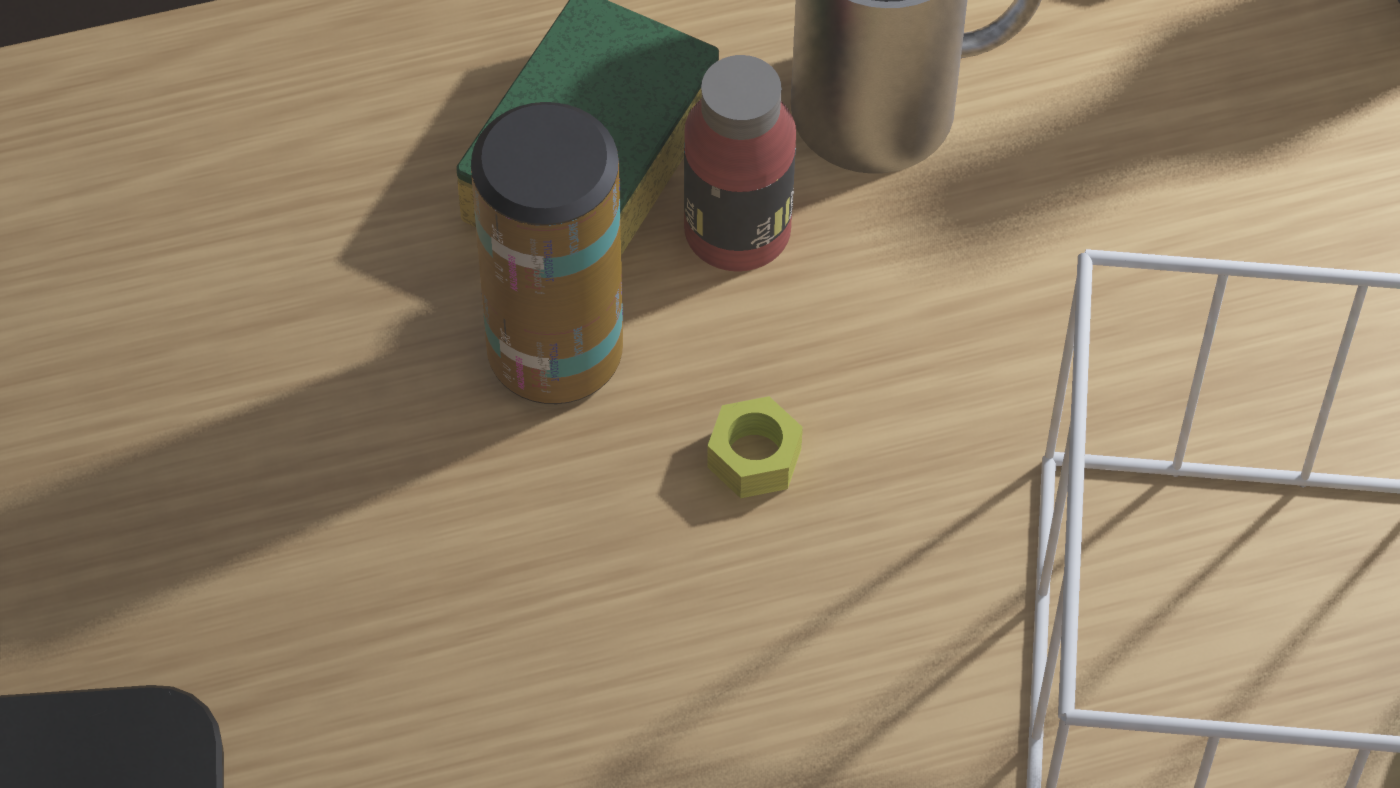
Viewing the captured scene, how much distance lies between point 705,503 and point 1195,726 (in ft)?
0.89

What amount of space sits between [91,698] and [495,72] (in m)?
0.32

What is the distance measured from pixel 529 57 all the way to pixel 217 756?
0.34m

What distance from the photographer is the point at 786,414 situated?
136.9cm

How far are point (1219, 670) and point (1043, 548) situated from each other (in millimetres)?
80

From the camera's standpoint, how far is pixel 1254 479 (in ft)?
4.50

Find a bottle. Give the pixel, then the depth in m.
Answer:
(739, 166), 1.363 m

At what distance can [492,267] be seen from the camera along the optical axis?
4.329 feet

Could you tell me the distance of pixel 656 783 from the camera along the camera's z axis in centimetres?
130.9

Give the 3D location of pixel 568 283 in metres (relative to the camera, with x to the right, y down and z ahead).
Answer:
(-0.048, -0.040, 1.314)

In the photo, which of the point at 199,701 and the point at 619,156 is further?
the point at 619,156

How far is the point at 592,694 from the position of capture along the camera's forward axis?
1.33 meters

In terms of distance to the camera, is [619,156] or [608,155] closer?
[608,155]

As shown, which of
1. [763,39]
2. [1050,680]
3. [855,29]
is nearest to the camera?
[1050,680]

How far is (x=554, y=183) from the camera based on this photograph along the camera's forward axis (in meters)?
1.28

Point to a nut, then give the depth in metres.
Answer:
(761, 424), 1.377 metres

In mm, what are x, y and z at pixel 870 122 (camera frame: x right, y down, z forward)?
(67, -107, 1416)

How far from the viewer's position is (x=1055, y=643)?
124.5 centimetres

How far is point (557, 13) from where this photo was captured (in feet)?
4.88
